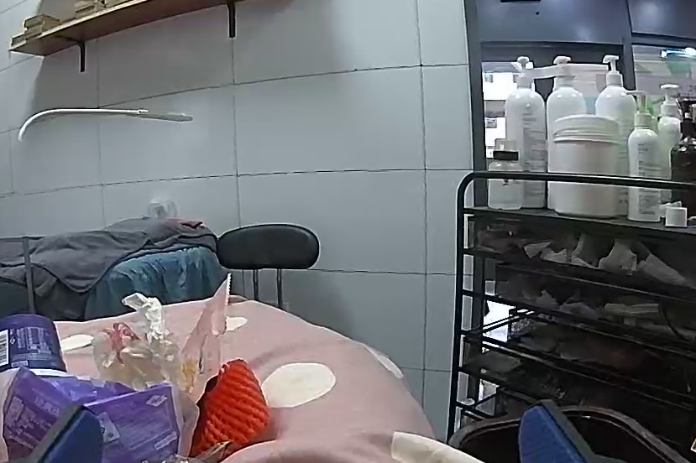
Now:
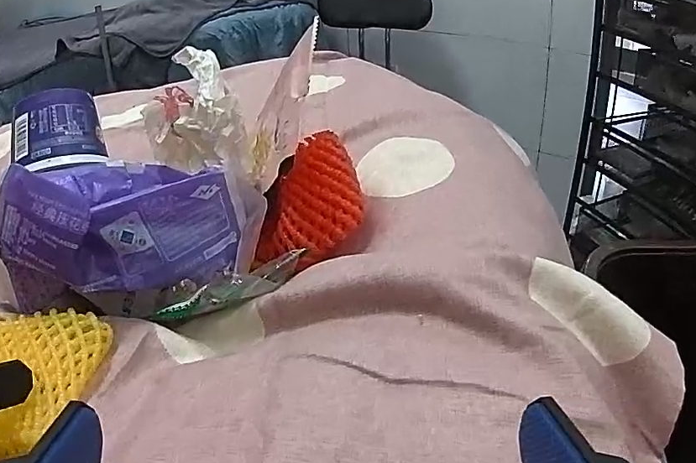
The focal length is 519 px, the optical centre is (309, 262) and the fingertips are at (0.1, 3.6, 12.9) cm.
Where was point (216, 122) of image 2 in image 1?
[165, 351]
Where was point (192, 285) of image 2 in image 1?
out of view
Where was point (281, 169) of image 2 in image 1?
[207, 387]
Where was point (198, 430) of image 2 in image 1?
out of view
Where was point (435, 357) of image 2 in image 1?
out of view
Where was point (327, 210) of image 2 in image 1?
[242, 416]
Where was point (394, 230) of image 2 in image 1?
[291, 428]
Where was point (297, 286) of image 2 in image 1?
out of view
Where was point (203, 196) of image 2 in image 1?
[154, 404]
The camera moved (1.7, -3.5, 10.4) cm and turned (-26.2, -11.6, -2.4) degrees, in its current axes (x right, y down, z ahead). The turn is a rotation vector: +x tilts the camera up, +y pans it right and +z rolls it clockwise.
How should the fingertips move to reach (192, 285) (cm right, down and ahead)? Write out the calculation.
Match in image 1: out of view, so can't triangulate
Estimated depth ≈ 24.6 cm
Right of the camera ≈ -5.7 cm
Down from the camera ≈ 1.1 cm
Offset = (right, down, depth) - fingertips = (-5.7, 1.1, 24.6) - (0.1, 3.6, 12.9) = (-5.8, -2.5, 11.7) cm
Between the fingers? no
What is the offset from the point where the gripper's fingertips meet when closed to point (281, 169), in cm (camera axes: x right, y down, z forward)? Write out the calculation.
Match in image 1: (207, 387)
Lens distortion: too large to triangulate
Estimated depth ≈ 28.2 cm
Right of the camera = (x - centre x) · depth / focal length = (281 - 309) · 28.2 / 519 = -1.5 cm
Down from the camera = (y - centre y) · depth / focal length = (169 - 262) · 28.2 / 519 = -5.1 cm
Offset = (right, down, depth) - fingertips = (-1.5, -5.1, 28.2) - (0.1, 3.6, 12.9) = (-1.6, -8.7, 15.3) cm
Between the fingers? no
